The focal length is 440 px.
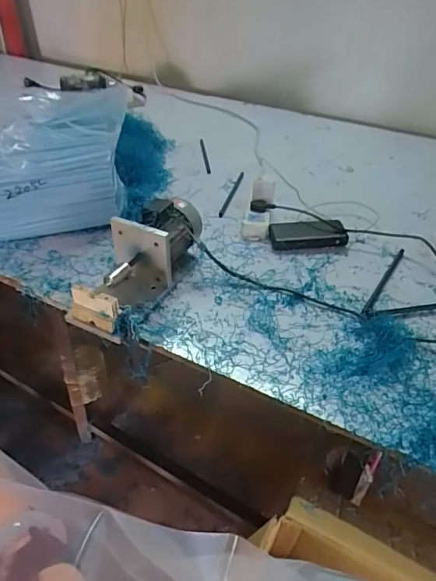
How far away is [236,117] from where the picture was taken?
1.568 meters

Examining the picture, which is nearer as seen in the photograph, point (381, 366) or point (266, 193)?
point (381, 366)

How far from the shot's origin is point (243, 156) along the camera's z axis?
1383 mm

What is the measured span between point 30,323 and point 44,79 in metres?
0.973

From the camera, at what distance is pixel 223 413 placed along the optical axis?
1.585 metres

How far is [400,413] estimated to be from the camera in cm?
60.7

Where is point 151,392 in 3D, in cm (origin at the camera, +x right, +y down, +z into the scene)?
(-23.7, 36.2, 157.9)

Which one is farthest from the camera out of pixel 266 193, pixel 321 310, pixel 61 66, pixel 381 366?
pixel 61 66

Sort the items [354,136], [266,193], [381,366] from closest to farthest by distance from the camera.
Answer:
[381,366] < [266,193] < [354,136]

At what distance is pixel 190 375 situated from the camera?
150.7cm

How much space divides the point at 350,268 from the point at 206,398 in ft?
2.866

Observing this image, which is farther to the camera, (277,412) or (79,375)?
(277,412)

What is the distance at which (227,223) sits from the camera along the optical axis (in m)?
0.991

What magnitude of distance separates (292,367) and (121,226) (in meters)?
0.370

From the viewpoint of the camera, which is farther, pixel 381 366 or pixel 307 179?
pixel 307 179

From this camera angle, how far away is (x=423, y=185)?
1.103 meters

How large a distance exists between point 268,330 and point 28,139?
0.554 metres

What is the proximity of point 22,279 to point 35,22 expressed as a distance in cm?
221.4

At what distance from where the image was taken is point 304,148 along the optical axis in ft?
4.272

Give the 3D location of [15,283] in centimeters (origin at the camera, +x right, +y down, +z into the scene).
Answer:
(-38.1, -1.2, 83.2)

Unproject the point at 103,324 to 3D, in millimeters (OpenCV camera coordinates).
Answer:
(-181, 54, 704)

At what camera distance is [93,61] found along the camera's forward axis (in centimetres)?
208.3

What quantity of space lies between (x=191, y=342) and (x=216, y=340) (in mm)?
40
